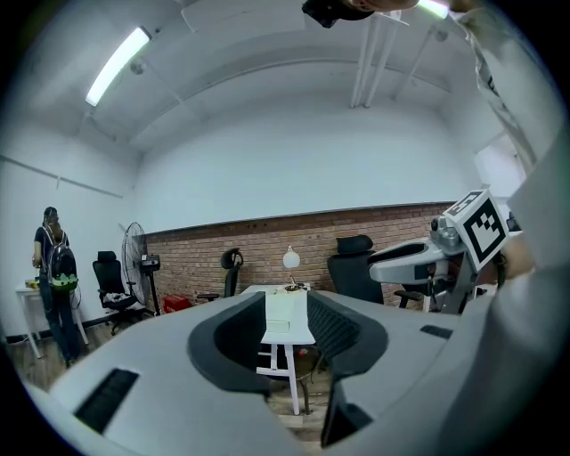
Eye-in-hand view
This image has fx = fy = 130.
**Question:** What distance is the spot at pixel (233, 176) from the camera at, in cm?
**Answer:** Roughly 131.4 centimetres.

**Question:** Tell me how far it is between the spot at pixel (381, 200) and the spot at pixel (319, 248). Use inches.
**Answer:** Roughly 30.1 inches.

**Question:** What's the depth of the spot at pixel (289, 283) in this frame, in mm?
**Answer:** Roughly 1273 millimetres.

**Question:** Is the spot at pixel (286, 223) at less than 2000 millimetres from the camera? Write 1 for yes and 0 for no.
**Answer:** 1

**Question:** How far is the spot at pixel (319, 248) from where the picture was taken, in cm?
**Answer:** Roughly 127.6 centimetres.

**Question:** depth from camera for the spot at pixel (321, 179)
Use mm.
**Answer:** Roughly 1196 millimetres.

